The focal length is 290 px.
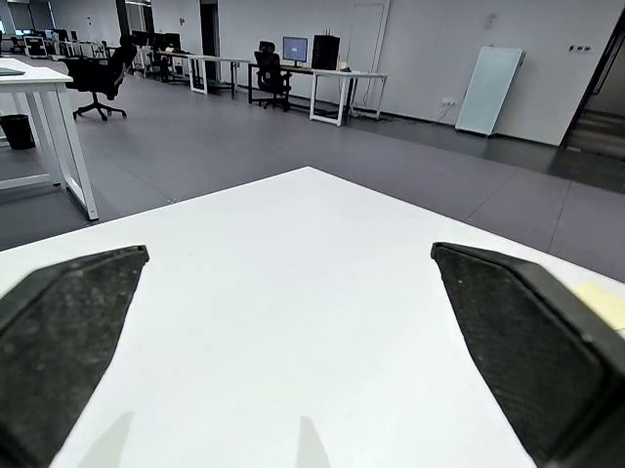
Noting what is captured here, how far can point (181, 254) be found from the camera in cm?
28.3

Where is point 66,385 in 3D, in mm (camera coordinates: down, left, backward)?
(32, 53, -66)

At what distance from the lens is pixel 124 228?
0.317 m

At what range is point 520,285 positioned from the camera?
6.2cm

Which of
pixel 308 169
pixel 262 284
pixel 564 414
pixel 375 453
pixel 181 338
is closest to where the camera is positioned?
pixel 564 414

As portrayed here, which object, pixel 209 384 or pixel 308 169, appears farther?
pixel 308 169

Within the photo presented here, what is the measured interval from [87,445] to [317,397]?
0.383 ft

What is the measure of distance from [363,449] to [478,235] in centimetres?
30.4

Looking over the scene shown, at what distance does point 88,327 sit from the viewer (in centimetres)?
7.3

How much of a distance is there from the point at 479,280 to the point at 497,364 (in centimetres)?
2.0

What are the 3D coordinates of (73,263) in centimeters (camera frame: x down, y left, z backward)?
(0.5, 5.5, -7.0)

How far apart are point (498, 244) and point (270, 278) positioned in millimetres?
276

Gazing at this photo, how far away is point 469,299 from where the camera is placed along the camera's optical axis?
0.079 m

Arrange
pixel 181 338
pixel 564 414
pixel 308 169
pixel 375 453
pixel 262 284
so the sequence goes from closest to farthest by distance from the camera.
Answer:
1. pixel 564 414
2. pixel 375 453
3. pixel 181 338
4. pixel 262 284
5. pixel 308 169

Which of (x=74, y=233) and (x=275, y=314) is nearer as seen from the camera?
(x=275, y=314)

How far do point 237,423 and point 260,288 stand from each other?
0.111 meters

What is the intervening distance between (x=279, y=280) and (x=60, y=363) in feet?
0.668

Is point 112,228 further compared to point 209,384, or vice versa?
point 112,228

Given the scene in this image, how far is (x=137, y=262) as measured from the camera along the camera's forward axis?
0.094 meters

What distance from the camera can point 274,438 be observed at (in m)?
0.155

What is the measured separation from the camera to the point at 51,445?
0.061m

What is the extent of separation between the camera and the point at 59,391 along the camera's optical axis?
0.064 m

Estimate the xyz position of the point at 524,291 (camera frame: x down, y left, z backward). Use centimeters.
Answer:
(1.0, -4.5, -6.1)
